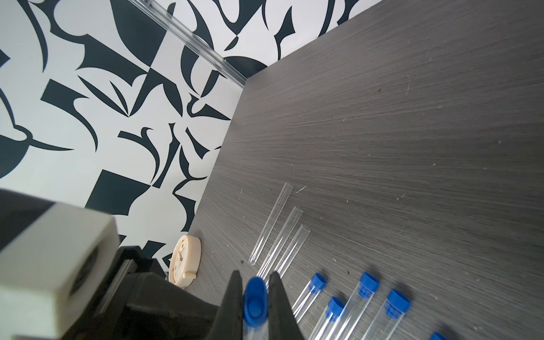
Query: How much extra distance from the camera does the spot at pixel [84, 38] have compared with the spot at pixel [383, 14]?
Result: 19.2 centimeters.
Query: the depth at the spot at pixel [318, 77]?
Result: 39.8 centimeters.
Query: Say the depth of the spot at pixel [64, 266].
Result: 6.0 centimeters.
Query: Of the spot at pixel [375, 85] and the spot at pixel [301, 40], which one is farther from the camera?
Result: The spot at pixel [301, 40].
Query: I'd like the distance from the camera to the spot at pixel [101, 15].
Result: 52.6 centimeters.
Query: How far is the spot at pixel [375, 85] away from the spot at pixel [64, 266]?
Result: 35.3 centimeters.
